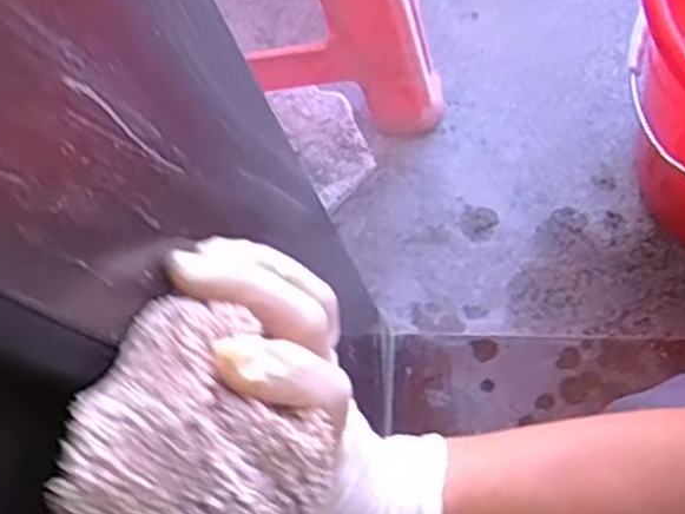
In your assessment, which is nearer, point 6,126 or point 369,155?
point 6,126

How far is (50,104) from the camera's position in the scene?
205 mm

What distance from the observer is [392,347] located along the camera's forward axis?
2.564 ft

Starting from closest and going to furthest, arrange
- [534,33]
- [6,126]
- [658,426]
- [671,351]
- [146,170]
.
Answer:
[6,126] < [146,170] < [658,426] < [671,351] < [534,33]

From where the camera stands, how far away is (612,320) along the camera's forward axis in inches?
30.86

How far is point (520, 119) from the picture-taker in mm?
880

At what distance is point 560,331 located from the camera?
77.7 cm

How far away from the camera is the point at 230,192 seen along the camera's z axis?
12.82 inches

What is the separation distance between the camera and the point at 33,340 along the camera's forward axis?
206 millimetres

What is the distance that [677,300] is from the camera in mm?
774

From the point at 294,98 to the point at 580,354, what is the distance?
0.428m

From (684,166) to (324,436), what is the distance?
0.456 metres

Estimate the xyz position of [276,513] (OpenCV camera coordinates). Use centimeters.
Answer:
(-1.8, 7.1, 22.3)

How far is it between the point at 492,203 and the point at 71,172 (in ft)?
2.229

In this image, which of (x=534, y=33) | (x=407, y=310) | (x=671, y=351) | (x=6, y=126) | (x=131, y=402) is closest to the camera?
(x=6, y=126)

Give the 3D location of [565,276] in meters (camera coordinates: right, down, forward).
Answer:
(0.234, 0.020, 0.808)

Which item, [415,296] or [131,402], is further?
[415,296]

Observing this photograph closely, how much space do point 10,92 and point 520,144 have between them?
0.737 metres

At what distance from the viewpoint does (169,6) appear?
26.9cm

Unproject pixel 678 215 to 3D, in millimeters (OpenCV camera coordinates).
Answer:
(358, -45, 808)

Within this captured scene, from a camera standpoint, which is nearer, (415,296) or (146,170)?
(146,170)

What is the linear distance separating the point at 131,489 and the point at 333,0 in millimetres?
593

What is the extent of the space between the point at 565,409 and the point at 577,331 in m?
0.089
